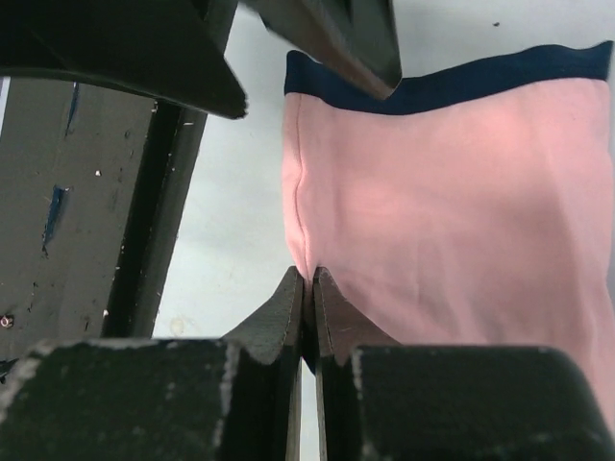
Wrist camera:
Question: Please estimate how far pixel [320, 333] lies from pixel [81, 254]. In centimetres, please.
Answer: 22.2

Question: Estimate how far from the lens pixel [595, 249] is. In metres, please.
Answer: 0.153

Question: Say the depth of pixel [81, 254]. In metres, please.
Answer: 0.245

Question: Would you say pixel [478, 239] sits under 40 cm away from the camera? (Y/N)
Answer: Y

